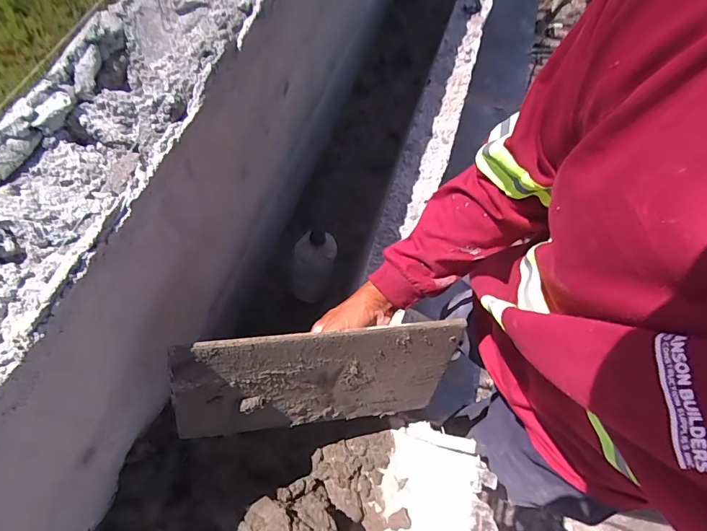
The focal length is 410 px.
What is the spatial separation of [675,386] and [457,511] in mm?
436

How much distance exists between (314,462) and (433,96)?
2.781 ft

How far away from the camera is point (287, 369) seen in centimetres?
45.1

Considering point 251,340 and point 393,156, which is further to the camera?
point 393,156

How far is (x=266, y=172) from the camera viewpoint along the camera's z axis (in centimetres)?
70.0

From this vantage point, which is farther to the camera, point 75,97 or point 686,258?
point 75,97

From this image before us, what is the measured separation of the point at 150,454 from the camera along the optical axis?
529mm

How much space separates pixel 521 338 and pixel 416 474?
13.66 inches

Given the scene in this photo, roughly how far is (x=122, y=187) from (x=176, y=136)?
0.240 ft

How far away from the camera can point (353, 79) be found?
53.07 inches

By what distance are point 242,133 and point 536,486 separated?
2.065 feet

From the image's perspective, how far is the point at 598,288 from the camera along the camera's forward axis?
28.7cm

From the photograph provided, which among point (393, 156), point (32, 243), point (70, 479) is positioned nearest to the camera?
point (32, 243)

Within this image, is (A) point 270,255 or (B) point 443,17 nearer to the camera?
(A) point 270,255

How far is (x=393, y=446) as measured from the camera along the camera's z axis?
61.1 centimetres

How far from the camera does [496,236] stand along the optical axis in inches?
19.49

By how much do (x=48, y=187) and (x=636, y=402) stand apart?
43.6 cm

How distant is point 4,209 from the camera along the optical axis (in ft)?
0.971

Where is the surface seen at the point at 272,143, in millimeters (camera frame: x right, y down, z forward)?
(-139, -206, 687)

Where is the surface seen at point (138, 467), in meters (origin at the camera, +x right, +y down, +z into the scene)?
(-0.285, 0.266, 0.519)

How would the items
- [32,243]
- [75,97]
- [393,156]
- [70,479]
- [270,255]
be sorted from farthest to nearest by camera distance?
1. [393,156]
2. [270,255]
3. [70,479]
4. [75,97]
5. [32,243]

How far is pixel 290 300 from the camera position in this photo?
1.009 m

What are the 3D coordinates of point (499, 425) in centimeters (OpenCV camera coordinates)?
(22.2, 24.7, 66.3)
